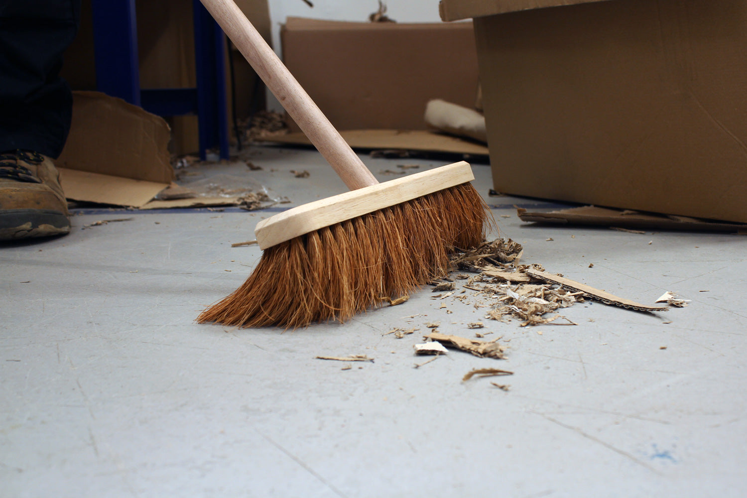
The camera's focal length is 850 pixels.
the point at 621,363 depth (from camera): 30 in
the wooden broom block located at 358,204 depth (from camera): 35 in
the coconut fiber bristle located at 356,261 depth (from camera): 35 in
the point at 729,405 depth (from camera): 27 in
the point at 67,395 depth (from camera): 29 in
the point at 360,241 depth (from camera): 35 in
